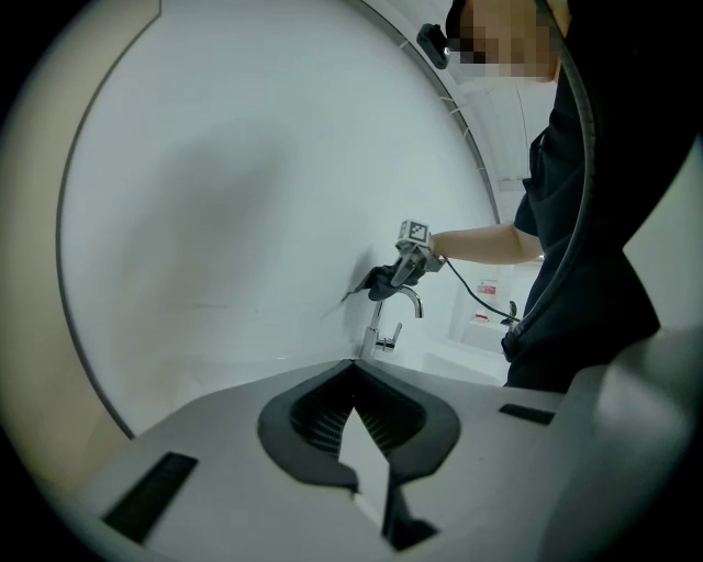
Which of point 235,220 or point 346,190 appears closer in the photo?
point 235,220

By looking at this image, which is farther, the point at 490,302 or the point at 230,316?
the point at 490,302

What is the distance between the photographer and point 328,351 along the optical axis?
0.499 metres

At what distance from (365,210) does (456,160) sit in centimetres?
128.6

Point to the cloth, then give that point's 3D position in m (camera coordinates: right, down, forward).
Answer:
[386,281], at (0.093, 0.005, 0.453)

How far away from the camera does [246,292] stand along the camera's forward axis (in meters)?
0.340

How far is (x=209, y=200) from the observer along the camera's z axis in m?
0.262

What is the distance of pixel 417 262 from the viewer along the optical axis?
43.6 centimetres

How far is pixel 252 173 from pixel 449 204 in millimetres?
1182

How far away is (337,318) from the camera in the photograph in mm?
512

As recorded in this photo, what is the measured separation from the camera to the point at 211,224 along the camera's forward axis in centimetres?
27.4

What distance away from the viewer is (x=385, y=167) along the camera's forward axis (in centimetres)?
57.5

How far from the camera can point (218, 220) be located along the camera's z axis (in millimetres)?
282

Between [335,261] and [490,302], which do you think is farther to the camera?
[490,302]

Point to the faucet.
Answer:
(371,341)

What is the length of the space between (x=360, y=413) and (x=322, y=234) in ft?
1.399

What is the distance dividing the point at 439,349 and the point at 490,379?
0.262 metres

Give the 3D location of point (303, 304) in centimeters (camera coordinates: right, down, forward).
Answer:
(-13.2, 6.8, 43.7)

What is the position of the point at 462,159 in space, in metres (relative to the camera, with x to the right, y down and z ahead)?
(1.086, -1.181, 1.238)
